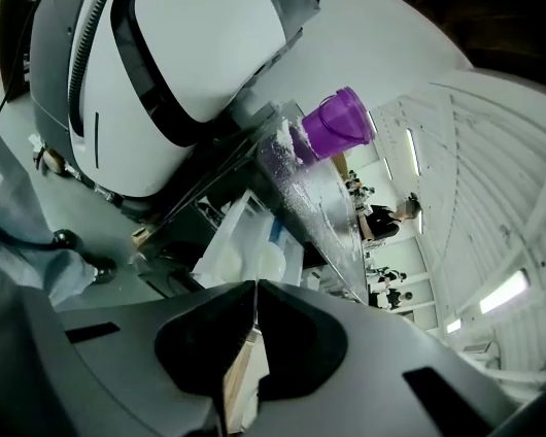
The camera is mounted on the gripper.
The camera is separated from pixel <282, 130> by 0.25 m.
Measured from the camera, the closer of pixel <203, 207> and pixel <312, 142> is pixel <203, 207>.
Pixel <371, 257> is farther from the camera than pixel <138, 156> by 5.09 m.
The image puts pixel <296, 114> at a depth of 0.41 m.
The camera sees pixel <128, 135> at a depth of 0.25 m.
